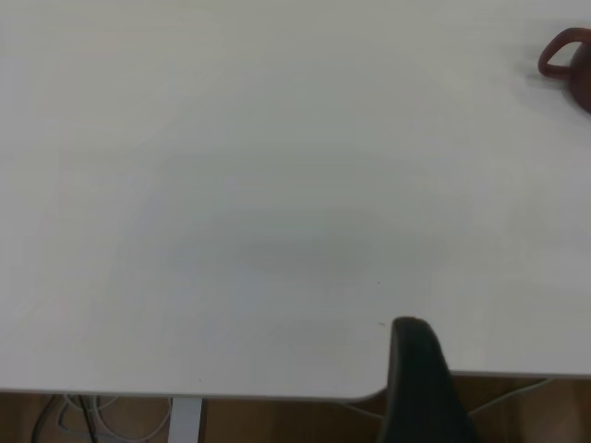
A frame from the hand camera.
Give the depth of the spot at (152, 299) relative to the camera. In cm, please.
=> 48.3 centimetres.
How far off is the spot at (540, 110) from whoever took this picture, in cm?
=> 57.1 centimetres.
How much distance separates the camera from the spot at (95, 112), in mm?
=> 566 millimetres.
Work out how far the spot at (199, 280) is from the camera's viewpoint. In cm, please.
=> 49.1 centimetres.
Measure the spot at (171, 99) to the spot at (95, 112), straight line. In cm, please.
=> 7.5 centimetres.
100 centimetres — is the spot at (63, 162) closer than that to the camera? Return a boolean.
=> True
